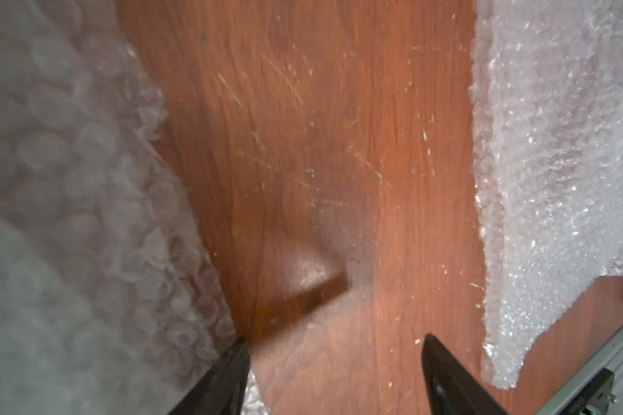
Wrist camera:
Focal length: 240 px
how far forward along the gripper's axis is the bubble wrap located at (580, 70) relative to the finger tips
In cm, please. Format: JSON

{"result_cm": 10.4}

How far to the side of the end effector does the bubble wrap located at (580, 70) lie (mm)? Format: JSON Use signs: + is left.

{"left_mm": -148}

